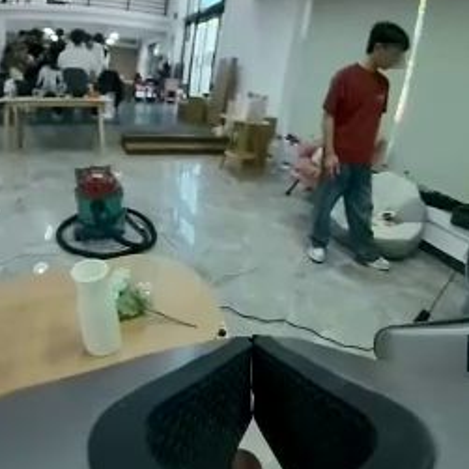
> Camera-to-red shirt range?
roughly 63.2 inches
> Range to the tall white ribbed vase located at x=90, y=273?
roughly 22.1 inches
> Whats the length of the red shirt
roughly 23.4 inches
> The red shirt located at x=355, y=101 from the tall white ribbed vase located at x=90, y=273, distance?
roughly 63.7 inches
